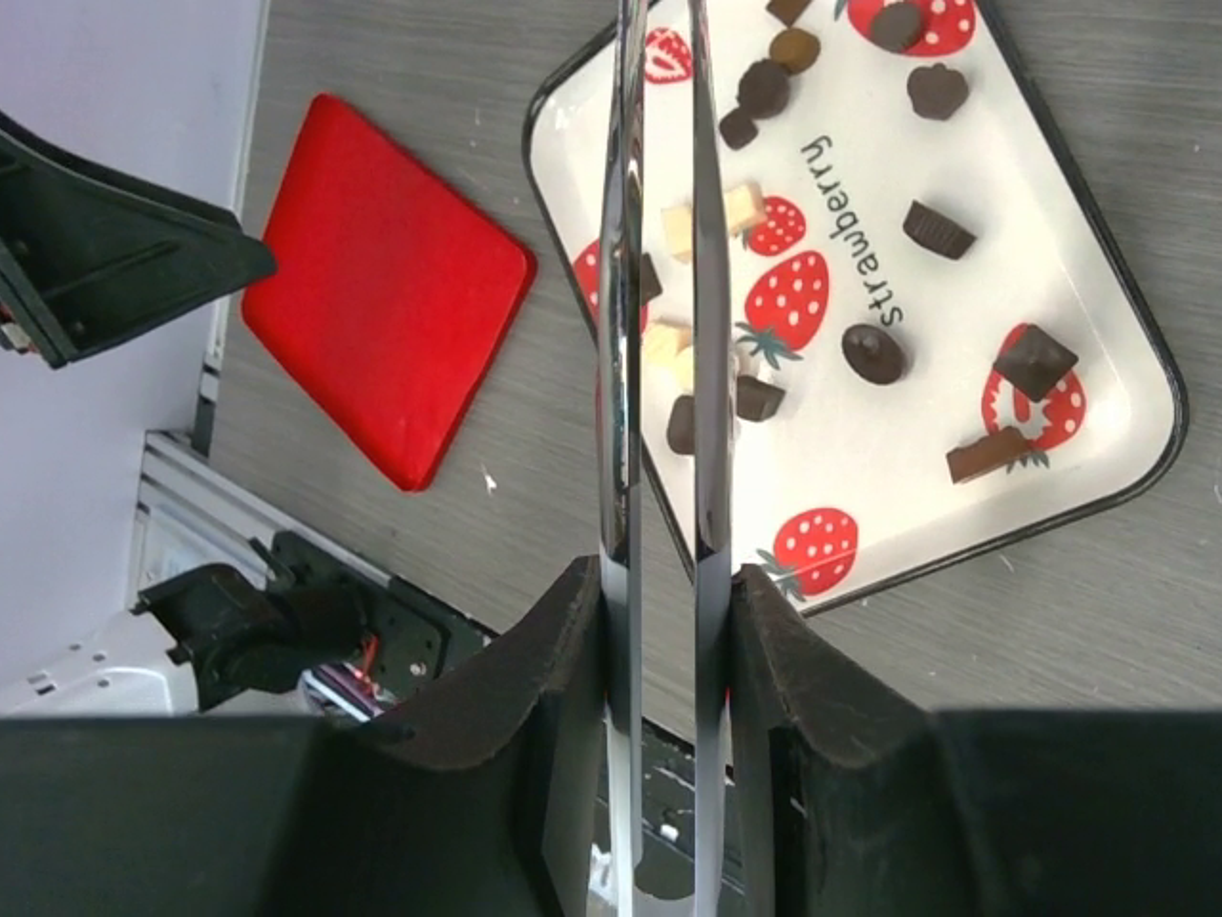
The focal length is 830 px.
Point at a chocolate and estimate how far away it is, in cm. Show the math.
Pixel: (1037, 362)
Edge pixels: (1014, 385), (1055, 340)
Size in pixels = √((1055 - 1014)² + (385 - 340)²) = 61 px
Real size ≈ 2.6 cm
Depth = focal length · real size / size in pixels = 830 · 2.6 / 61 = 35.4 cm
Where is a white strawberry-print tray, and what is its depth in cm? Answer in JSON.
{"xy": [850, 514], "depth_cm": 44.1}
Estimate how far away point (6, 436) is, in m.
0.676
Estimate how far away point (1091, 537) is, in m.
0.388
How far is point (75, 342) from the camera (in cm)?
29.2
